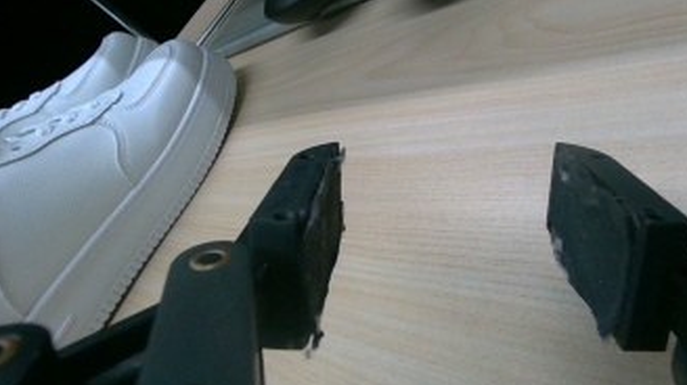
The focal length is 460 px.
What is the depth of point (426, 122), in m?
0.192
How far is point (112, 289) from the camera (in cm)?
25.4
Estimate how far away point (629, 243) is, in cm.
7.0
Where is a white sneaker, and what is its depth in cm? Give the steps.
Location: (80, 185)
Edge pixels: (3, 136), (157, 241)
Size in pixels = √((157 - 3)² + (241 - 136)²) = 186 px
Physical size ≈ 10.5 cm
Distance = focal length × physical size / size in pixels = 460 × 10.5 / 186 = 26.0 cm
